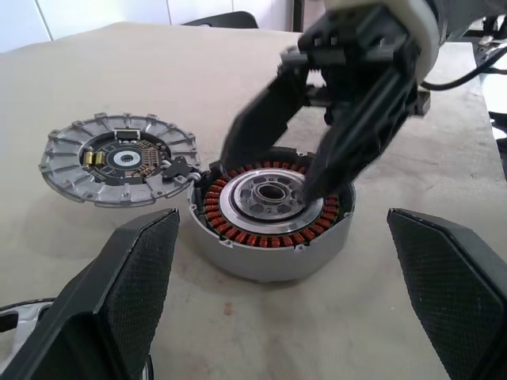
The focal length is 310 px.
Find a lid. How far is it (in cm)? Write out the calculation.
Pixel: (125, 160)
Edges: (41, 160), (198, 160)
Span in pixels = 198 - 41 = 157 px
Real span ≈ 8.6 cm
Distance = focal length * real span / span in pixels = 310 * 8.6 / 157 = 17.0 cm
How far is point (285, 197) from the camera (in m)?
0.179
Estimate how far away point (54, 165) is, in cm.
16.7
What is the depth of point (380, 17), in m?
0.137
